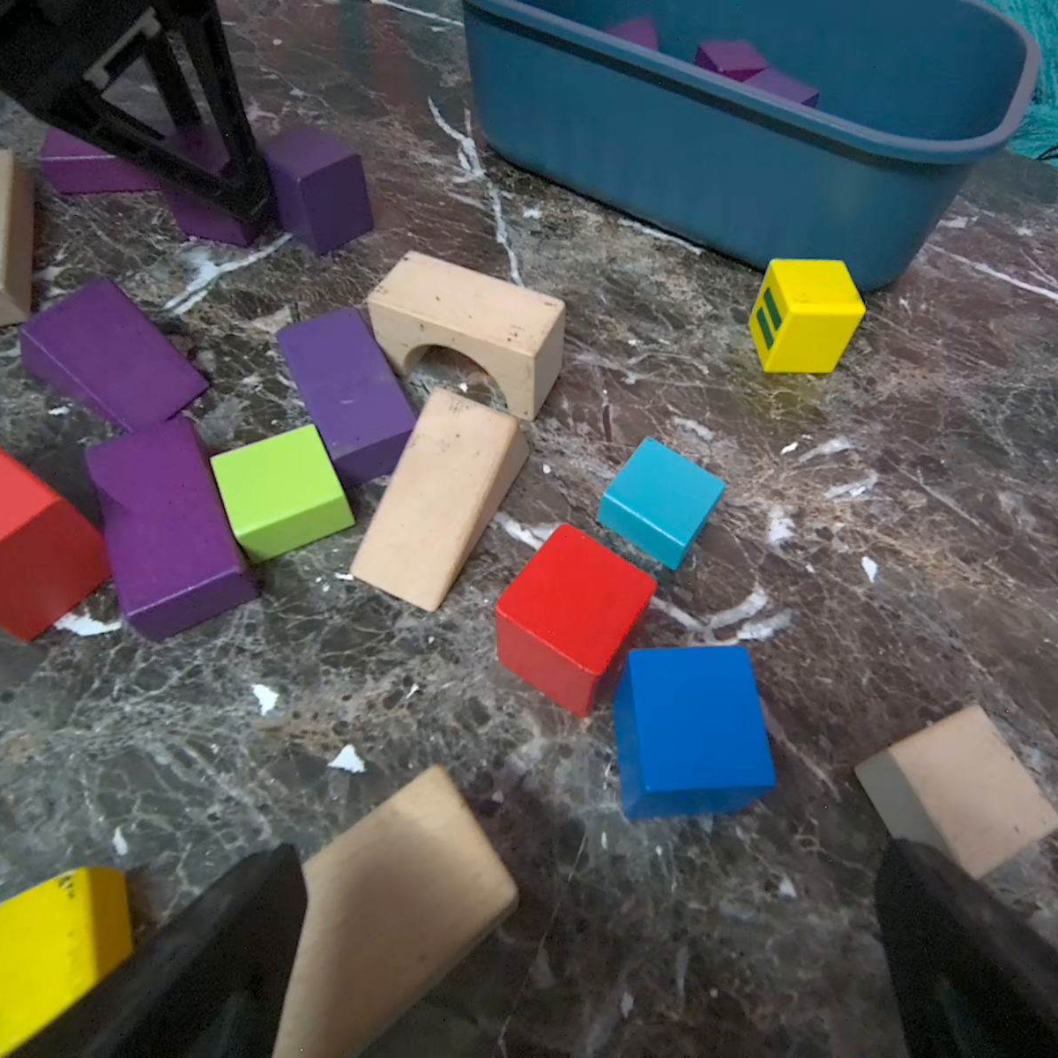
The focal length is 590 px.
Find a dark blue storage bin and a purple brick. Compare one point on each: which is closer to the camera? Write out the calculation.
Dark blue storage bin: pixel (767, 178), depth ≈ 22.8 cm
Purple brick: pixel (91, 346), depth ≈ 18.6 cm
Depths: 18.6 < 22.8
Closer: purple brick
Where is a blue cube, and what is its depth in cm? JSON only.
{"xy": [696, 765], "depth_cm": 12.6}
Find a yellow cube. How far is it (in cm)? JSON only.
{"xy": [15, 964], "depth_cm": 11.2}
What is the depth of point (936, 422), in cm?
23.0
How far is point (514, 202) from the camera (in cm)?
28.2
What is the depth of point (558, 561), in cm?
14.8
